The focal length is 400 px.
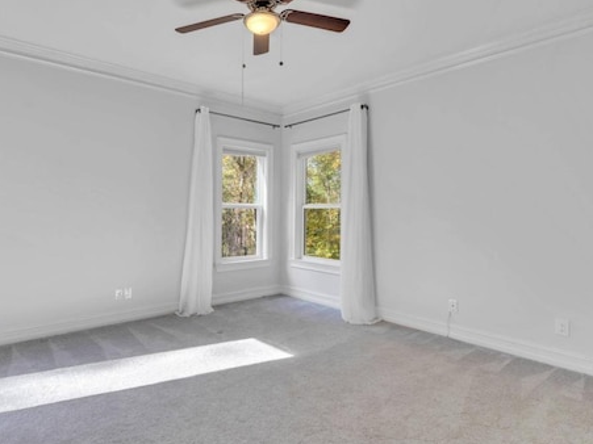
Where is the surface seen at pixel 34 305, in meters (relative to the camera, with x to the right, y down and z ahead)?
(-2.39, 0.76, 3.36)

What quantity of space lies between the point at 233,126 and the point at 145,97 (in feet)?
3.95

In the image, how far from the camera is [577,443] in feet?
7.47

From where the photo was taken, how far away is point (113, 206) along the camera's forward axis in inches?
152

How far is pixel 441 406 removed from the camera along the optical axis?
2.59 m

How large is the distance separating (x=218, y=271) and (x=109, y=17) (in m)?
3.00

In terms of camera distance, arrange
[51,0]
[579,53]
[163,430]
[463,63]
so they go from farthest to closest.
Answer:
[463,63] → [579,53] → [51,0] → [163,430]

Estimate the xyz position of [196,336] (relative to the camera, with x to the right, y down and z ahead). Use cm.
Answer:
(-96, 109, 367)

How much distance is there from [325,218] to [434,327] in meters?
1.83

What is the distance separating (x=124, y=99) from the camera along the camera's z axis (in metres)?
3.92

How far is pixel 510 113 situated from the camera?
355 centimetres

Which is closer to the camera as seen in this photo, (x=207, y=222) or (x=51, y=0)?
(x=51, y=0)

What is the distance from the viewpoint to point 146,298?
4.16m

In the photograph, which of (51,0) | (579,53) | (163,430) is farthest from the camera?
(579,53)

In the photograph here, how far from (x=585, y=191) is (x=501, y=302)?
3.56 ft

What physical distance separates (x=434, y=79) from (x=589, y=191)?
1632 millimetres

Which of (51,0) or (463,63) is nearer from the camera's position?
(51,0)

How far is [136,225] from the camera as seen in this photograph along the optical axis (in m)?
4.05

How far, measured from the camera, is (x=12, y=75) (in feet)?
10.4

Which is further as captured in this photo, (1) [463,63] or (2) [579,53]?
(1) [463,63]

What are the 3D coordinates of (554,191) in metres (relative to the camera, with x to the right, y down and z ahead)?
(1.98, -0.24, 3.35)

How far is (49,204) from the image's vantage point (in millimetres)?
3417

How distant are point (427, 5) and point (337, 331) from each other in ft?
9.49
